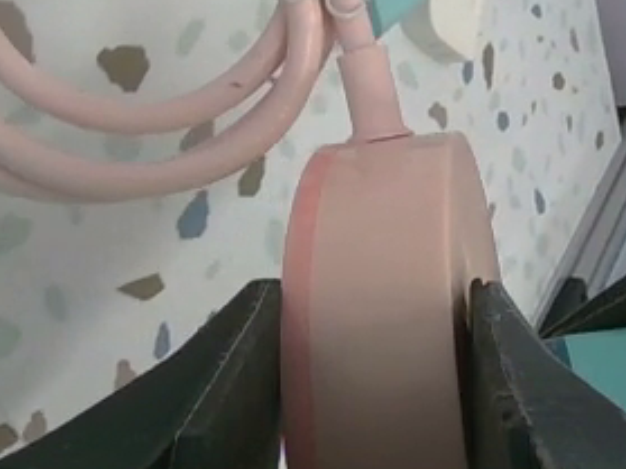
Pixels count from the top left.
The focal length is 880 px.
Input: How far from the surface at <571, 362> is the surface at <41, 279>?
[A] 23.2 cm [B] 14.8 cm
Output: B
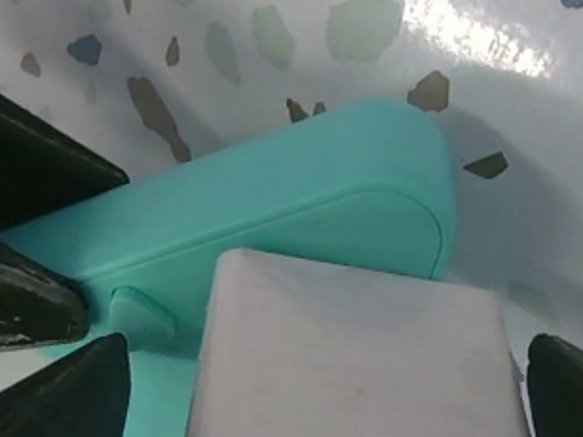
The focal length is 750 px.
Input: How far from the surface at <101, 209> is the surface at <526, 139>?
[A] 9.0 cm [B] 4.4 cm
Output: A
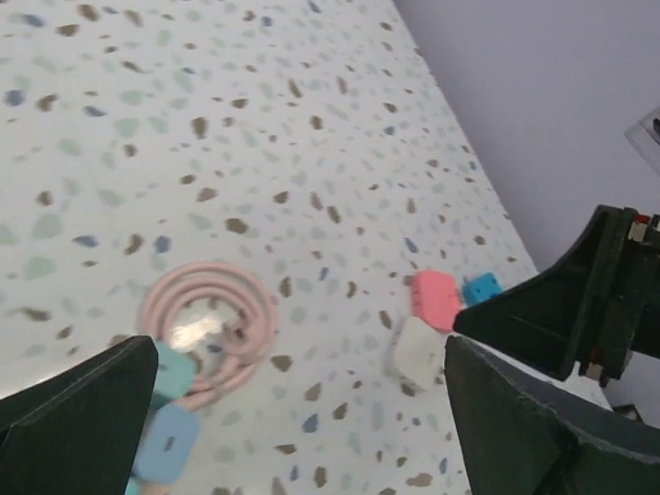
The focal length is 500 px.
Input: How far from the surface at <129, 96> is the surface at <100, 473>?
[A] 21.3 cm [B] 39.6 cm [C] 11.4 cm [D] 73.6 cm
Output: B
